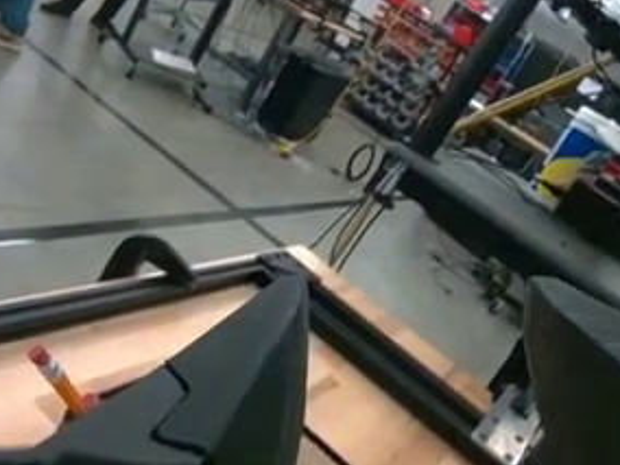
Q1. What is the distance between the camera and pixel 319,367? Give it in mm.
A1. 729 mm.

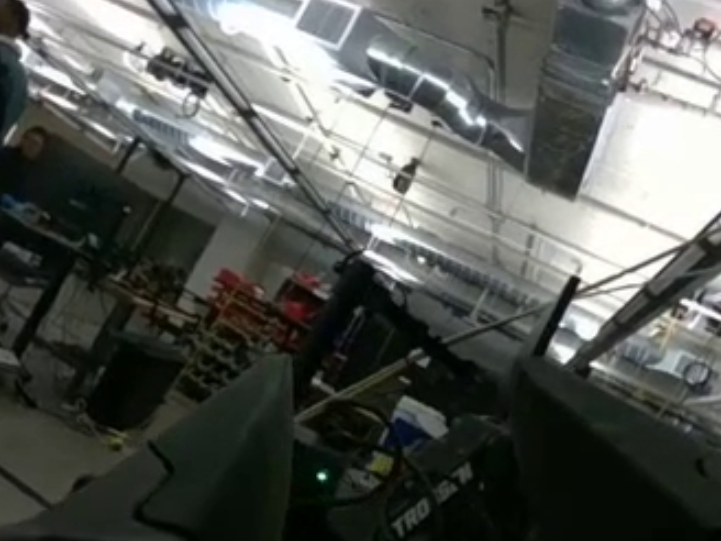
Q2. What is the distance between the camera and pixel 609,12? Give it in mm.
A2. 2212 mm.

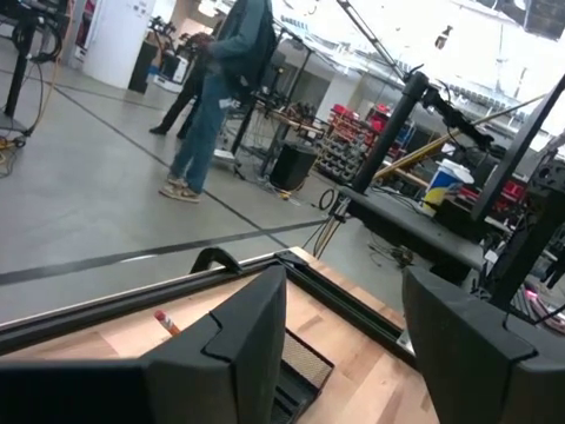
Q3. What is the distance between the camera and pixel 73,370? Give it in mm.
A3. 36 mm.

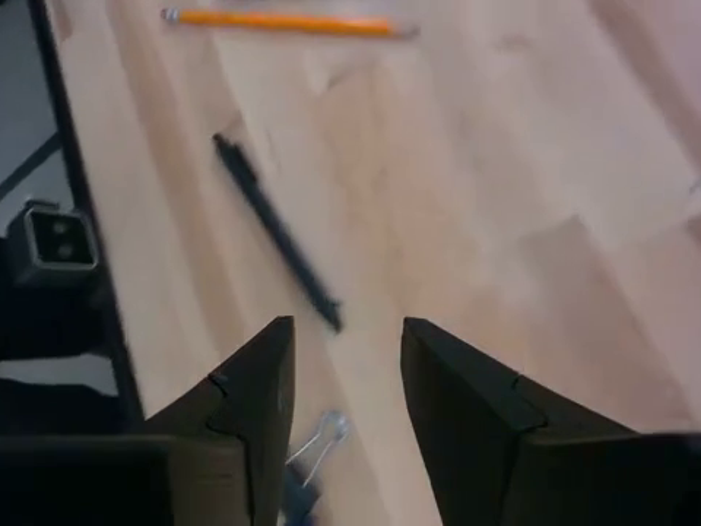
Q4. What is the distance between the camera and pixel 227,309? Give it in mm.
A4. 277 mm.

